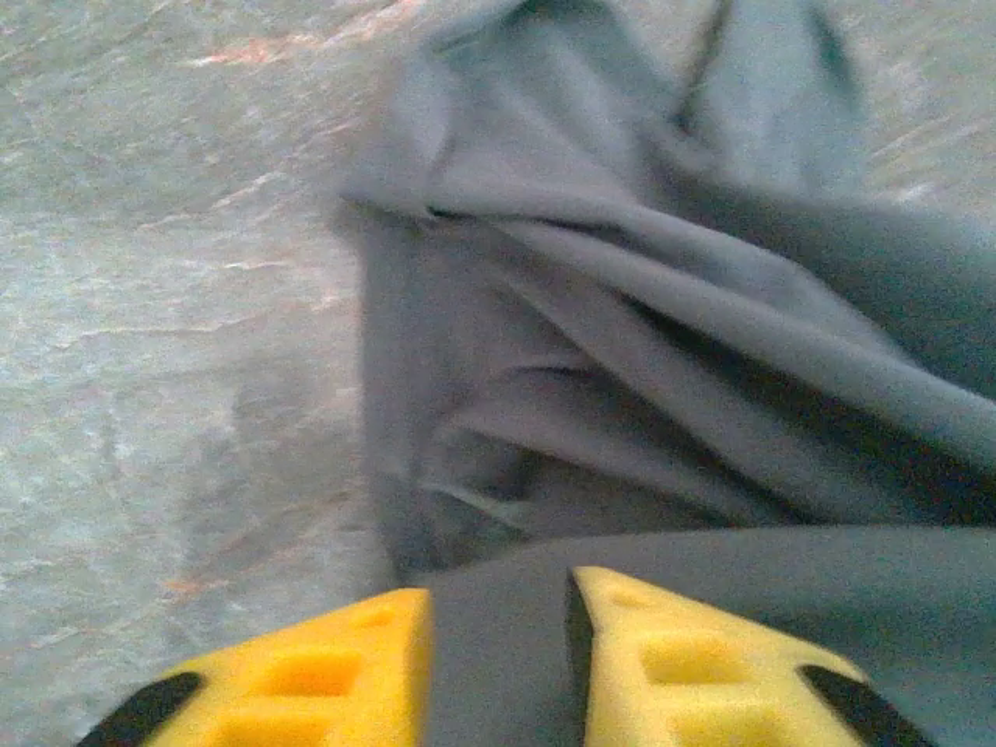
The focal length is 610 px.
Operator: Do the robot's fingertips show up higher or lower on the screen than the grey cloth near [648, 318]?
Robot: lower
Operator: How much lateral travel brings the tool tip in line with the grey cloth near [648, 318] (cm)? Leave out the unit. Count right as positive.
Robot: +5.6
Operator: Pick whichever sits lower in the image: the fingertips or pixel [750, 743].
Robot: pixel [750, 743]
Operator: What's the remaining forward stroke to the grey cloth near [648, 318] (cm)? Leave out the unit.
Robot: 15.1
